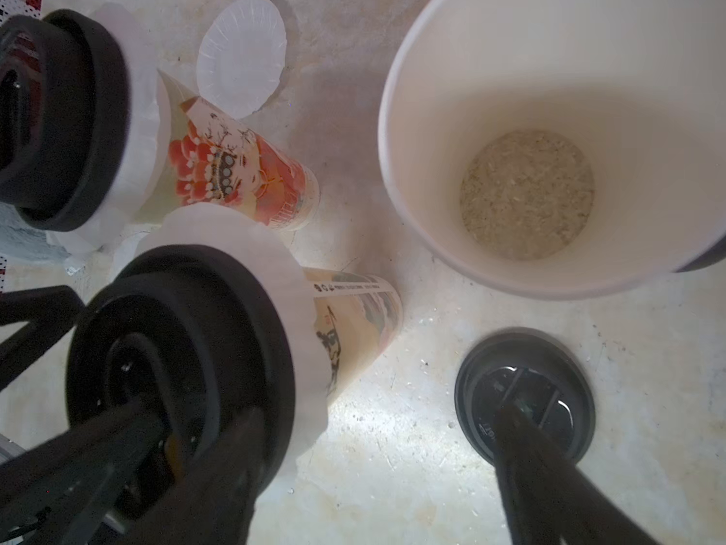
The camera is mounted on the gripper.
[request] can u tell if the cup seen at x=636, y=57 is left or right of gripper
(a) left
(b) right
[reply] (b)
[request] How far away is the black lid seen at x=53, y=98 from the hand's fingertips?
(a) 0.162m
(b) 0.097m
(c) 0.035m
(d) 0.058m
[reply] (a)
[request] What is the remaining forward travel for the fingers to reach the cup seen at x=636, y=57?
(a) 0.051m
(b) 0.073m
[reply] (a)
[request] Tell me whether the cup seen at x=636, y=57 is above or below the gripper axis in the wrist view, and how far.
(a) 0.092m up
(b) 0.092m down
[reply] (a)
